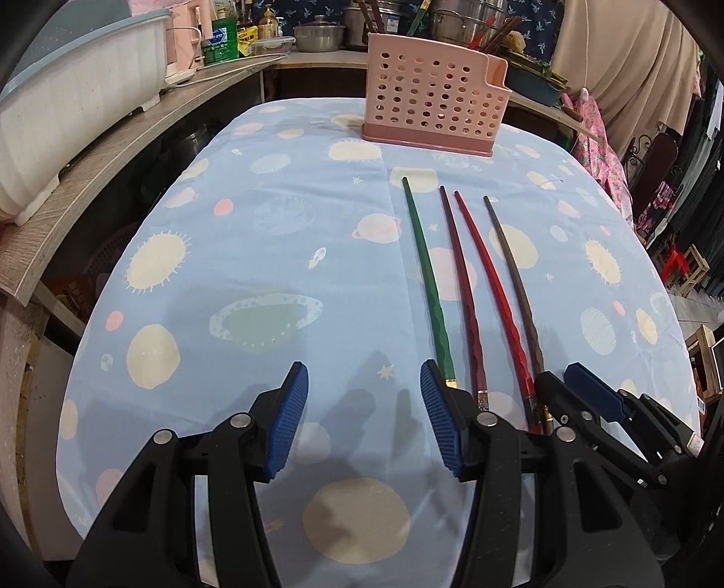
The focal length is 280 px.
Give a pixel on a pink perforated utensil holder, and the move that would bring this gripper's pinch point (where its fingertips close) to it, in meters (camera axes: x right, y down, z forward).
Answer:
(430,104), offset (0.082, -0.262, 0.143)

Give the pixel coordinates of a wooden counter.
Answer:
[113,153]

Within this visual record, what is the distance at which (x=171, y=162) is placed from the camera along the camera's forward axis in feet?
1.552

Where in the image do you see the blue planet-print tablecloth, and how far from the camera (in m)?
[281,235], 0.209 m

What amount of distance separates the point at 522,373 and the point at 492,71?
1.257 ft

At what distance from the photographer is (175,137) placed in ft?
1.494

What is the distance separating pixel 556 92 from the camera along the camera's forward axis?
57.0 centimetres

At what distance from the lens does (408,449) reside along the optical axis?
0.130m

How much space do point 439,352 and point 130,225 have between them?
2.239 ft

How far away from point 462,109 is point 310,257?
0.875 ft

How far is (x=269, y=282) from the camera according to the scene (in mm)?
184

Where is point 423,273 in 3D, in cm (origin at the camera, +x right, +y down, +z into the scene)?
(4.3, -1.4, 19.7)

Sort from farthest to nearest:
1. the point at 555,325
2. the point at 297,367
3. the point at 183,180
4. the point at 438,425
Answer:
the point at 183,180 → the point at 555,325 → the point at 297,367 → the point at 438,425

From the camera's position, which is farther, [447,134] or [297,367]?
[447,134]

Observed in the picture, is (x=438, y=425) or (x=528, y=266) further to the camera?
(x=528, y=266)

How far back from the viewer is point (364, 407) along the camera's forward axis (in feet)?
0.468

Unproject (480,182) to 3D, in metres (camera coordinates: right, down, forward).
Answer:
(0.132, -0.124, 0.276)

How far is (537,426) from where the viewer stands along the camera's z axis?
133 mm

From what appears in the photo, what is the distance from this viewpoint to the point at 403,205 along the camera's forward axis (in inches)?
9.42

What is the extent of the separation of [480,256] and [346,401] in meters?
0.152
